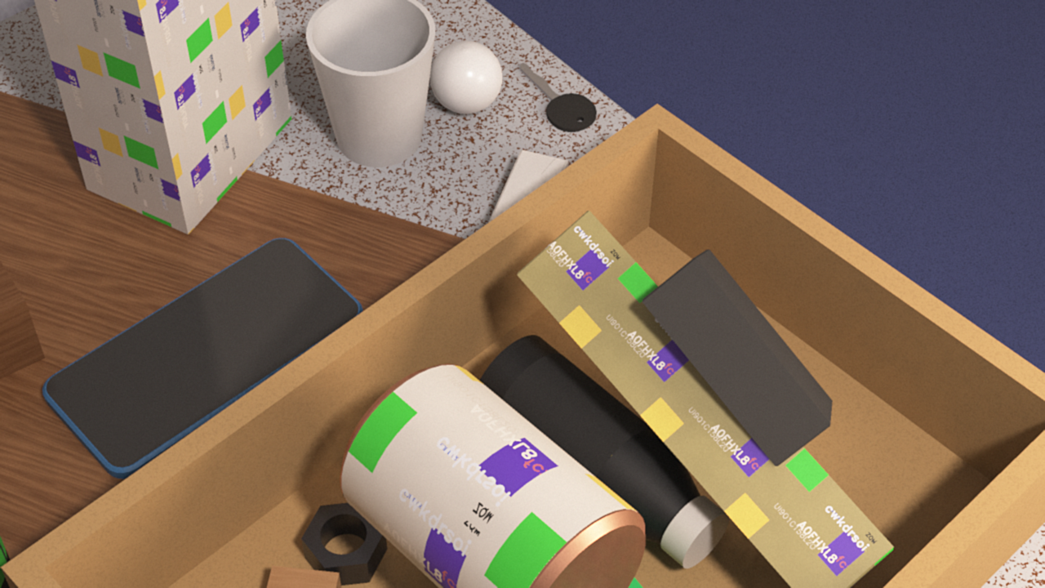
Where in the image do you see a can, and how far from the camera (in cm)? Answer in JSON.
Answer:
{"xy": [483, 492], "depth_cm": 65.4}

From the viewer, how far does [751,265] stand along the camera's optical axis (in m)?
0.84

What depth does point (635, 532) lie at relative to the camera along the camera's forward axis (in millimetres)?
665

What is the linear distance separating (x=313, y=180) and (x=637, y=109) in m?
1.10

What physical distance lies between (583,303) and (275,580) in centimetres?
17.9

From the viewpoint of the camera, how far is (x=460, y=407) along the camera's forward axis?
68.0cm

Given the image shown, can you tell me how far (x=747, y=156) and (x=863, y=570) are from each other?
127.1 cm

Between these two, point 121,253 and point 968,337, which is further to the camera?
point 121,253

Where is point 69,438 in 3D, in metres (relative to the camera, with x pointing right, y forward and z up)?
(-0.214, 0.805, -0.068)

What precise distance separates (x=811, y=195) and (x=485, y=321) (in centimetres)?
112.9

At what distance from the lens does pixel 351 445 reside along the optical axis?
0.69m

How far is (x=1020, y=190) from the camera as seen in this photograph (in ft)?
6.22

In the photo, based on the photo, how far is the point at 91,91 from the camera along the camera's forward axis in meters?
0.84

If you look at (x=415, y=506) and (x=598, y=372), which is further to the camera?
(x=598, y=372)

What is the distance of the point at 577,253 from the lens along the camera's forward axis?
28.99 inches

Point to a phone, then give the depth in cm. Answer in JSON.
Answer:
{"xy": [197, 355], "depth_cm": 82.6}

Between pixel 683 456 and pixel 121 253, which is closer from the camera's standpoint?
pixel 683 456

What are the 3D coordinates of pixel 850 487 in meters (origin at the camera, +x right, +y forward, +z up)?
(0.151, 0.787, -0.090)

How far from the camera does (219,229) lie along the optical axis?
88.9cm
